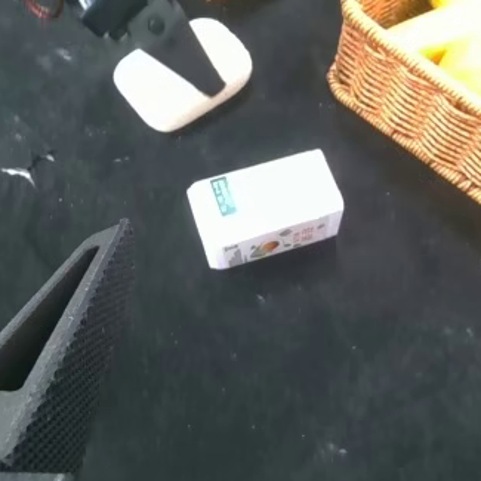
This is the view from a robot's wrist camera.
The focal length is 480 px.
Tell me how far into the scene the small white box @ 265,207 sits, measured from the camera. Depth: 265mm.
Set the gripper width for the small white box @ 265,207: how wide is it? 51mm or so.
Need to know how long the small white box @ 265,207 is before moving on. That's around 81mm.
